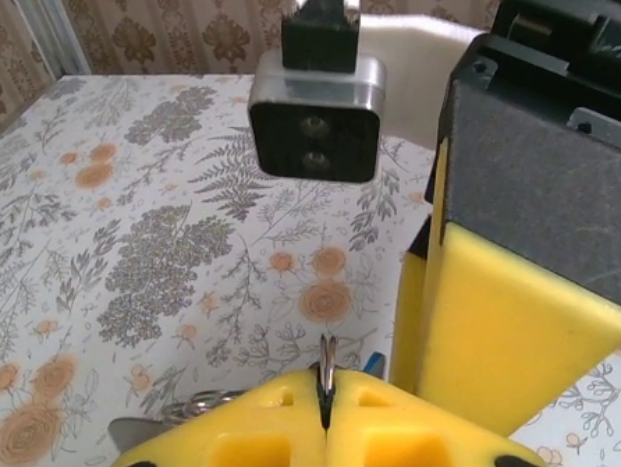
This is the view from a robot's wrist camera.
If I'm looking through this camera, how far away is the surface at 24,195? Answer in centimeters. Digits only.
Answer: 55.9
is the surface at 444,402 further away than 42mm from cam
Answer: yes
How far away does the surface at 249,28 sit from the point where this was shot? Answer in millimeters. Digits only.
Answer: 705
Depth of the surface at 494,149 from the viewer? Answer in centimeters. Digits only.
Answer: 10.1
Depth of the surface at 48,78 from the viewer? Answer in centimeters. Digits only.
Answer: 78.4
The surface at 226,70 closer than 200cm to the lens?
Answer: yes
